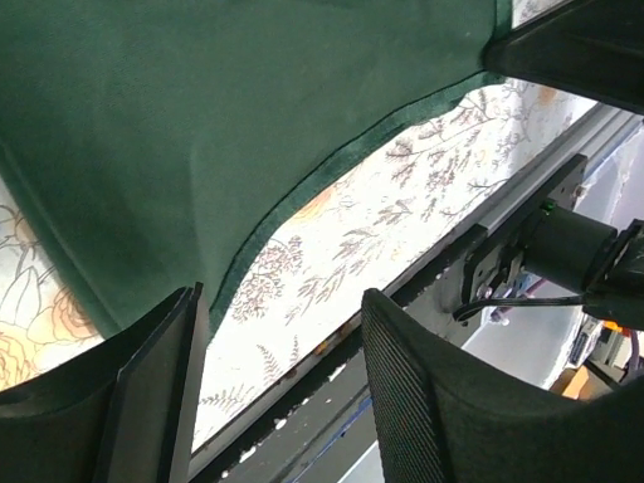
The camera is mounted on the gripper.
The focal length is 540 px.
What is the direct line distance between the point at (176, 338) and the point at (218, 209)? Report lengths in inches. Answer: 4.0 in
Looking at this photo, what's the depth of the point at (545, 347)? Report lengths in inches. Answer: 31.3 in
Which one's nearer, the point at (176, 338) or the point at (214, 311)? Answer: the point at (176, 338)
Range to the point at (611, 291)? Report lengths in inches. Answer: 16.6 in
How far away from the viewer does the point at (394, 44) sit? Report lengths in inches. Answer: 9.4 in
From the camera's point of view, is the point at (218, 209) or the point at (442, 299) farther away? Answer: the point at (442, 299)
